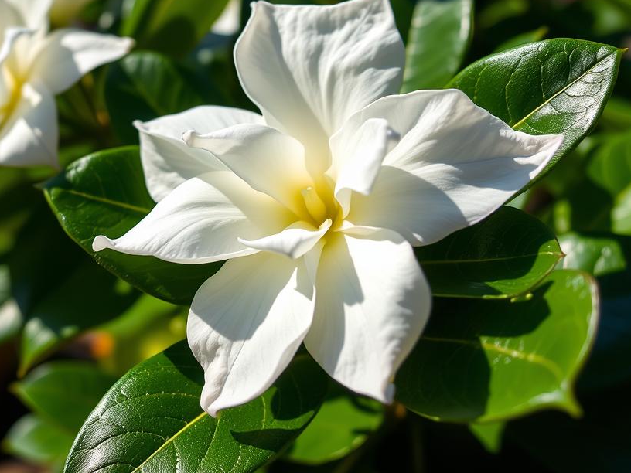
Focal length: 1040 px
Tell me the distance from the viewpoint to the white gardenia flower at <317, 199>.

23.2 cm

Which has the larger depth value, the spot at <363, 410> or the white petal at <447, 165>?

The spot at <363, 410>

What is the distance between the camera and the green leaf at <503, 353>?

21.6 cm

